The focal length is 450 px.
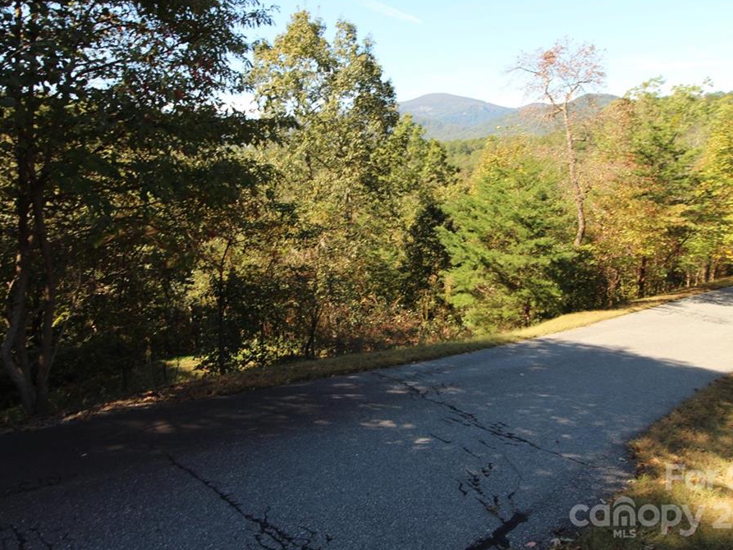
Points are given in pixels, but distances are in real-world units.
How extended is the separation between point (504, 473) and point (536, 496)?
42 cm

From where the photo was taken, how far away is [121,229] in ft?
18.9

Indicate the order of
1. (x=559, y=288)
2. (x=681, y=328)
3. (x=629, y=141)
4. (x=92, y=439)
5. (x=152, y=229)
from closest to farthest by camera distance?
1. (x=92, y=439)
2. (x=152, y=229)
3. (x=681, y=328)
4. (x=559, y=288)
5. (x=629, y=141)

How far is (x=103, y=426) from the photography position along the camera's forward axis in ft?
17.0

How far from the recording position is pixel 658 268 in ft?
71.3

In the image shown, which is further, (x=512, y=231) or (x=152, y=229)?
(x=512, y=231)

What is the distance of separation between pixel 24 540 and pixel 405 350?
21.8 ft

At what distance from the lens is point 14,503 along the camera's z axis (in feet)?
12.1

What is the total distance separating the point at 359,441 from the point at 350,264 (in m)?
6.87

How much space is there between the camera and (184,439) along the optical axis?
491cm

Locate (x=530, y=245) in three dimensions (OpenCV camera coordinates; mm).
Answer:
(5154, -917, 13971)

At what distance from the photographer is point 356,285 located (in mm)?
11364

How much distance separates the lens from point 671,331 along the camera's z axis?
1200 centimetres

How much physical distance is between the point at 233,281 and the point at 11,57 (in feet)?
16.4

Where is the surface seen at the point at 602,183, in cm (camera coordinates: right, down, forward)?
(938, -363, 1757)

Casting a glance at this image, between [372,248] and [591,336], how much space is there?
8076 millimetres

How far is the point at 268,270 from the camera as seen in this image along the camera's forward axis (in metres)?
9.17

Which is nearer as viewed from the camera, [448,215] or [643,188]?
[643,188]

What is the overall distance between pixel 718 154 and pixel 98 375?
27531mm

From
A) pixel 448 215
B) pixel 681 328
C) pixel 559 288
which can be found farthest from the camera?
pixel 448 215

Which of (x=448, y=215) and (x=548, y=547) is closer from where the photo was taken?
(x=548, y=547)

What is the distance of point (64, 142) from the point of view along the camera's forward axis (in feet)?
16.5

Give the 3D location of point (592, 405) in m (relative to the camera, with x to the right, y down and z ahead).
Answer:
(3.35, 1.93, 6.59)
